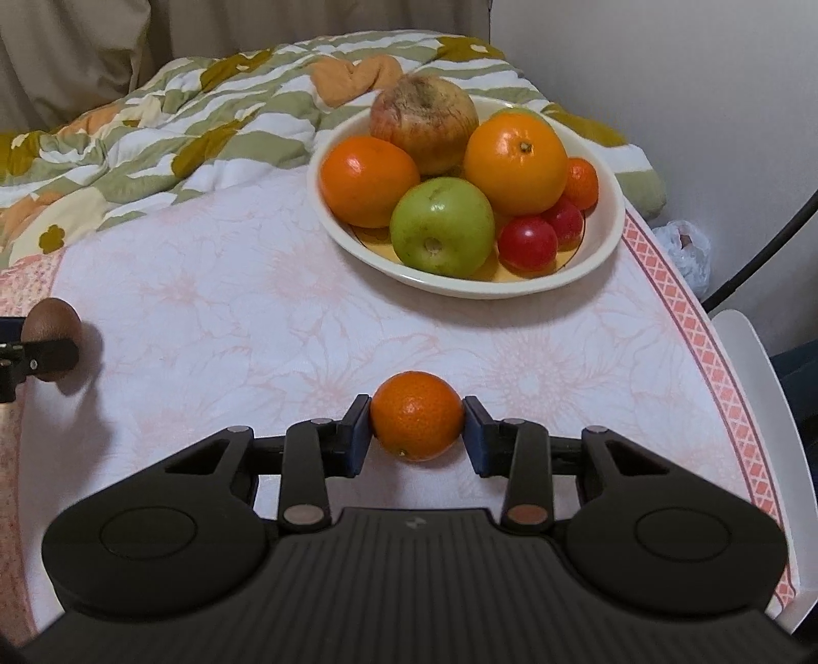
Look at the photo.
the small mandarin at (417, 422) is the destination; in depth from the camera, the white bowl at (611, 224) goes closer
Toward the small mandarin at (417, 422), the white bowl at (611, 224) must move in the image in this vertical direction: down.
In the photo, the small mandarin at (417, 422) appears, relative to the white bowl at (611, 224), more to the left.
